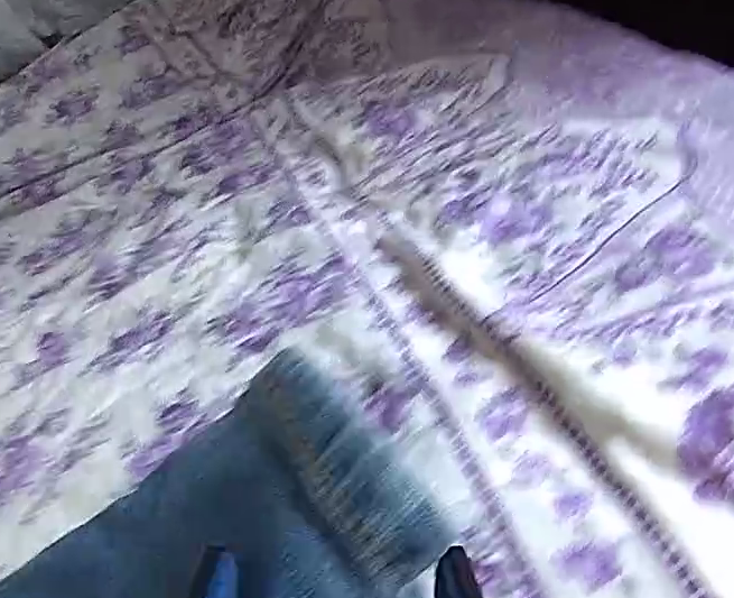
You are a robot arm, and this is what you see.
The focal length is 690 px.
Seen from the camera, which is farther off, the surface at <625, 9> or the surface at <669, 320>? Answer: Looks like the surface at <625, 9>.
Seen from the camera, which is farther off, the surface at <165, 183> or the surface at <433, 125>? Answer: Looks like the surface at <165, 183>.
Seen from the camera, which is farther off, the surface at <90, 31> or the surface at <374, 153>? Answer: Looks like the surface at <90, 31>.
